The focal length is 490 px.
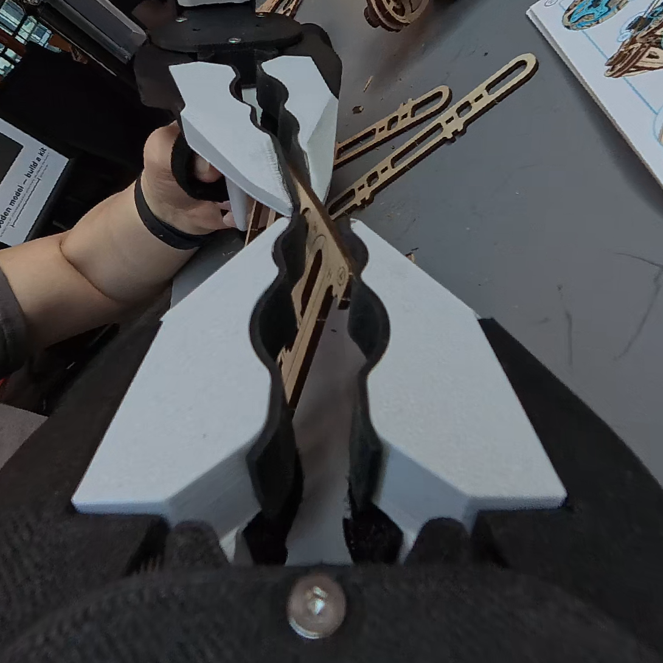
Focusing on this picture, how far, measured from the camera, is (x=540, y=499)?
0.068m

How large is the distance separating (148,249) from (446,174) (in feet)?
0.835

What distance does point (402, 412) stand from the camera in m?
0.079

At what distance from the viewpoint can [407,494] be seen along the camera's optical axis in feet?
0.238

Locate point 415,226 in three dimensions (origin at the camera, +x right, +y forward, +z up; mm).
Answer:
(39, 220, 50)

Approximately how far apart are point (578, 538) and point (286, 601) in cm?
3.6

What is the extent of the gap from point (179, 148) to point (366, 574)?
0.213 meters

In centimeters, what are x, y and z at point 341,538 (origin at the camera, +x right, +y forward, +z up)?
(0.3, 18.5, -7.0)

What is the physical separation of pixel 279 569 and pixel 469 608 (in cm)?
2.0

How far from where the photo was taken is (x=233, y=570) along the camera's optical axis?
58mm

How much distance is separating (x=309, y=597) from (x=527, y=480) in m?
0.033

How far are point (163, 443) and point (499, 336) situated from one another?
0.198ft

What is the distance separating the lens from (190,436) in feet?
0.245

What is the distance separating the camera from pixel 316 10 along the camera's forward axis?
44.7 cm

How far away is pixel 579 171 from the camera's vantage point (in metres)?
0.170

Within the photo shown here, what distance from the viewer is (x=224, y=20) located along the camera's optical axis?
22.4 cm

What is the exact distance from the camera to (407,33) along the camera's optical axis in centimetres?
29.9

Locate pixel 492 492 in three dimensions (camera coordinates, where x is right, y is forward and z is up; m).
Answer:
(0.021, 0.069, -0.020)
